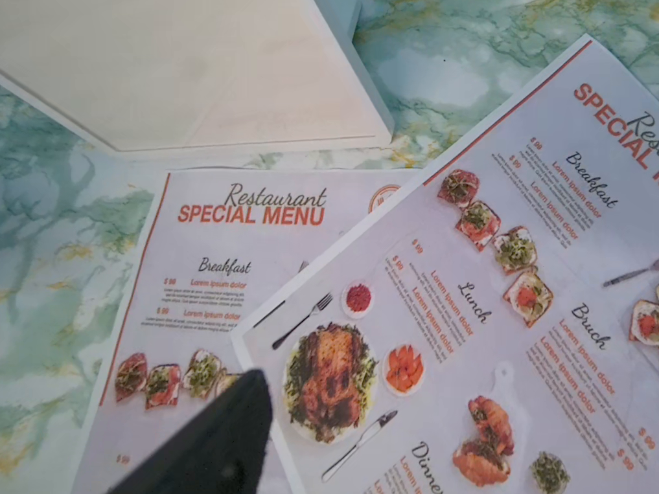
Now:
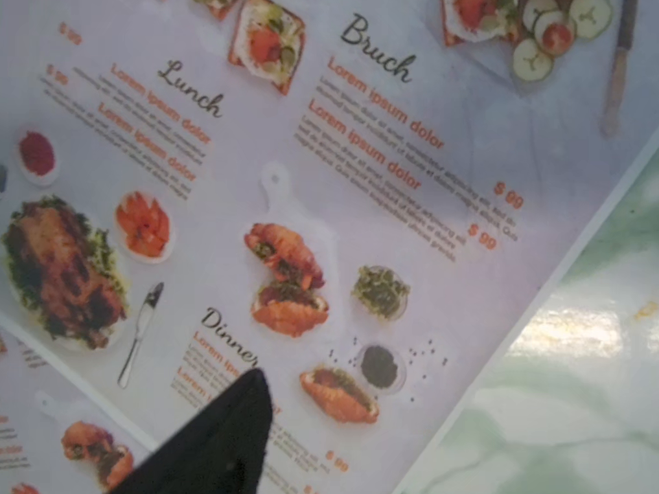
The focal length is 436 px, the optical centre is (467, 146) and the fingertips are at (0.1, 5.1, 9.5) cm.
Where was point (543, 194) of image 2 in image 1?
out of view
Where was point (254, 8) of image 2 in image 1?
[528, 277]
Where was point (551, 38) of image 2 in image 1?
out of view
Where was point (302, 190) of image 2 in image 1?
[519, 386]
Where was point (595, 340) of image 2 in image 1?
out of view
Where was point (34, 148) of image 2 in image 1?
[358, 294]
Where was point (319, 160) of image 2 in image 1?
[536, 372]
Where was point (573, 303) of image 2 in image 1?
out of view
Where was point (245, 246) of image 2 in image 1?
[467, 407]
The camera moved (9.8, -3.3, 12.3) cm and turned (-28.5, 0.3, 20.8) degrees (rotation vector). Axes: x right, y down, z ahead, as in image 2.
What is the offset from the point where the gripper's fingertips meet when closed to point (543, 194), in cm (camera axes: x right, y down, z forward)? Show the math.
In image 1: out of view, so can't triangulate
Estimated depth ≈ 12.2 cm
Right of the camera = (x − centre x) × depth / focal length = (543 − 467) × 12.2 / 436 = 2.1 cm
Down from the camera = (y − centre y) × depth / focal length = (194 − 146) × 12.2 / 436 = 1.3 cm
Offset = (right, down, depth) − fingertips = (2.1, 1.3, 12.2) − (0.1, 5.1, 9.5) = (2.0, -3.8, 2.7) cm
Would the fingertips close on that exact spot? no
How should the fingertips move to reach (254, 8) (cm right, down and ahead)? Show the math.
In image 1: (528, 277)
Lens distortion: small
With the camera's turn undone = (528, 277) rotated by (28.5, -0.3, -20.8) degrees = (528, 30)
Disparity in x = 528 − 254 = 274 px
Pixels from centre = 528 − 467 = 61 px
Depth = (focal length × move right − pixels from centre × move ahead) / disparity = (436 × 9.8 − 61 × 12.3) / 274 = (4272.8 − 750.3) / 274 = 3522.5 / 274 = 12.9 cm
Right of the camera ≈ -6.3 cm
Down from the camera ≈ -3.8 cm
Offset = (right, down, depth) − fingertips = (-6.3, -3.8, 12.9) − (0.1, 5.1, 9.5) = (-6.4, -8.9, 3.4) cm
Would the fingertips close on that exact spot? no
